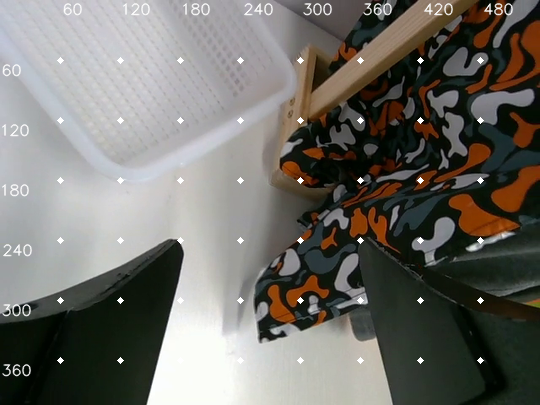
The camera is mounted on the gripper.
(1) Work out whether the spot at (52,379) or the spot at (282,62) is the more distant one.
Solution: The spot at (282,62) is deeper.
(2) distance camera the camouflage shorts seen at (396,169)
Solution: It's about 38.0 centimetres away.
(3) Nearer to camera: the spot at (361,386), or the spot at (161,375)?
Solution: The spot at (161,375) is nearer.
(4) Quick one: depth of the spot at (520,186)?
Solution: It's about 21.8 centimetres away.
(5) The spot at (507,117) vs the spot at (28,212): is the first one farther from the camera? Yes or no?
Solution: no
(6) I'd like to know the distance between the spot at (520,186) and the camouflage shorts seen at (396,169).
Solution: Roughly 16.6 centimetres in a straight line.
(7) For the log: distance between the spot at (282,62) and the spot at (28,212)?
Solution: 31.3 centimetres
